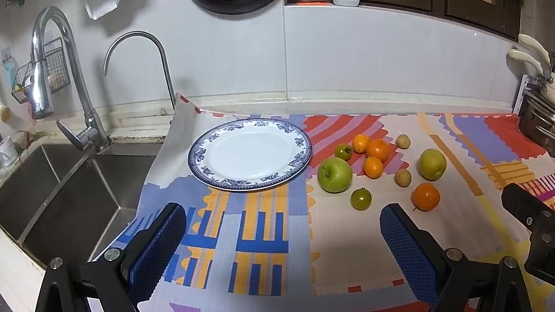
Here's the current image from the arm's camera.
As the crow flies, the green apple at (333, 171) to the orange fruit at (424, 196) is fourteen centimetres.
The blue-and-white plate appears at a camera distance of forty-two centimetres.
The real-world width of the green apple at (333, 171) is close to five centimetres.
